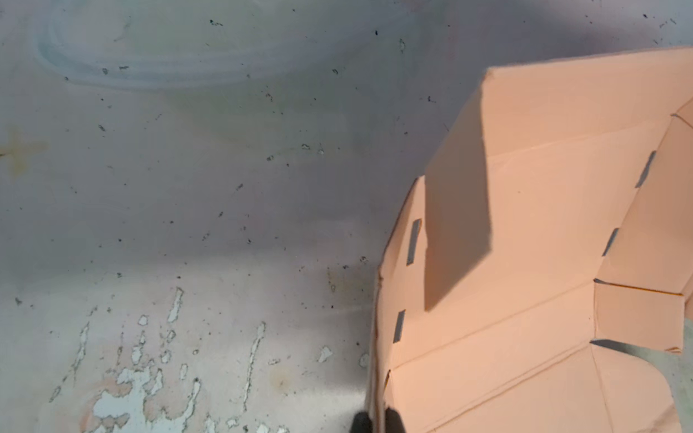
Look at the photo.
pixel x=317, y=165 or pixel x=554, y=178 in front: Pixel x=554, y=178
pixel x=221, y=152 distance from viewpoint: 213 millimeters
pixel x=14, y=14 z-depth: 204 millimeters
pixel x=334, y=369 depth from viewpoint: 212 millimeters
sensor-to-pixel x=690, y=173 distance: 179 millimeters
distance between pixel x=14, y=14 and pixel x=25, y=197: 90 millimeters
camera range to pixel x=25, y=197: 198 millimeters
